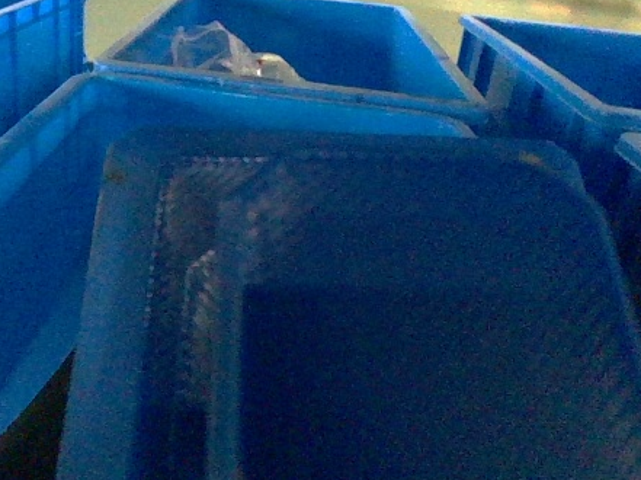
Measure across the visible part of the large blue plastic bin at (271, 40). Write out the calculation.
Physical size ≈ 34.8 cm
Edge pixels: (144, 20), (459, 70)
Size in pixels = √((459 - 144)² + (70 - 20)²) = 319 px
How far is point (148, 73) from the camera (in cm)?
50.3
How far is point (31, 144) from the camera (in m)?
0.377
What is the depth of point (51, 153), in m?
0.413
